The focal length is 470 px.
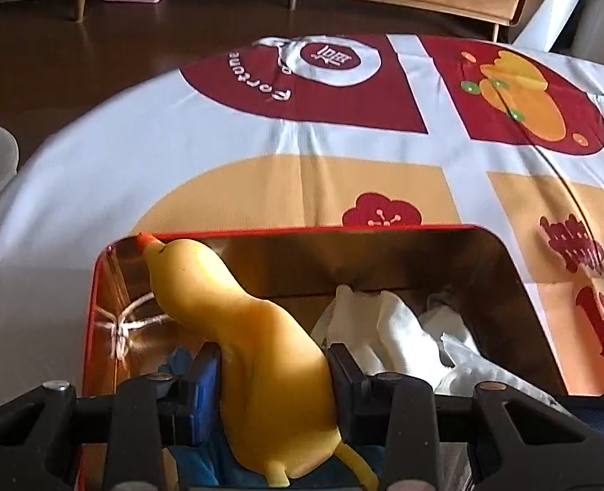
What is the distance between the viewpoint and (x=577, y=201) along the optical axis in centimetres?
33.9

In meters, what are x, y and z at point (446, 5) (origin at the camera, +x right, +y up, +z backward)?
(0.521, 0.842, -1.465)

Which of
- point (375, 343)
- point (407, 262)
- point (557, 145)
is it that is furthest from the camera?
point (557, 145)

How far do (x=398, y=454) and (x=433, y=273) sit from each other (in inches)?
6.68

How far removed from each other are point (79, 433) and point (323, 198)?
0.771ft

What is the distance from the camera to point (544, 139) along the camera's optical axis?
0.391 m

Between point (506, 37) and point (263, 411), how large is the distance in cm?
191.0

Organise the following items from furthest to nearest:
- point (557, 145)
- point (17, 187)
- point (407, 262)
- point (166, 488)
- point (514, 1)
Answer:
1. point (514, 1)
2. point (557, 145)
3. point (17, 187)
4. point (407, 262)
5. point (166, 488)

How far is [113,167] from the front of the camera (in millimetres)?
298

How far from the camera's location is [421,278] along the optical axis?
0.235m

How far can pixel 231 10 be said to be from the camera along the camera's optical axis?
1547 millimetres

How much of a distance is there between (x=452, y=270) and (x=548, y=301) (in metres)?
0.092

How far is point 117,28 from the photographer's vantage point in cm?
142.1

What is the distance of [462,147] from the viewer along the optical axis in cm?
36.0

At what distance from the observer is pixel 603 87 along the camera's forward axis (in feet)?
1.662

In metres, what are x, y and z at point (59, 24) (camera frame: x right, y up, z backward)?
(-0.866, 0.799, -1.411)

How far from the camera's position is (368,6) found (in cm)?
163.4

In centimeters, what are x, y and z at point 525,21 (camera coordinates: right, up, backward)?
(87.5, 85.5, -153.1)

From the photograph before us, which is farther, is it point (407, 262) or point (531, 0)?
point (531, 0)

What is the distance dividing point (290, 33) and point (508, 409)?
1565mm

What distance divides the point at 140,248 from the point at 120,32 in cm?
151.7

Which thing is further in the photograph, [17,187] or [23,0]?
[23,0]

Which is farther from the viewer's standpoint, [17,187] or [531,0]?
[531,0]
